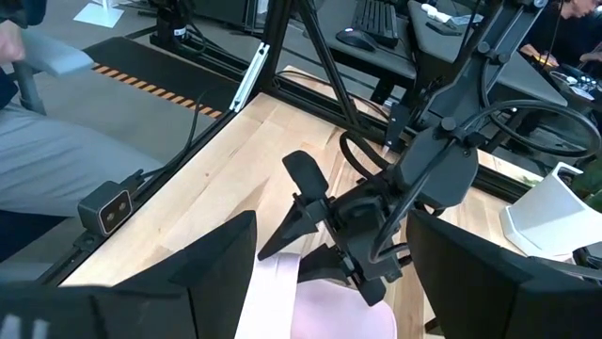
Is pixel (103, 121) nearer than 73 cm to the camera or not?
(1) Yes (2) No
(2) No
From the camera's point of view, which is nearer: pixel (75, 36) or pixel (277, 135)?
(1) pixel (277, 135) (2) pixel (75, 36)
(1) pixel (277, 135)
Relative to the camera, is pixel (253, 279) nearer than pixel (208, 171)?
(1) No (2) Yes
(2) Yes
How far into the scene is pixel (184, 201), counting from the camera?
(1) 42.5 cm (2) 26.0 cm
(1) 42.5 cm
Where along the depth axis is pixel (102, 129), counting from the camera?
(1) 161.3 cm (2) 351.4 cm
(1) 161.3 cm
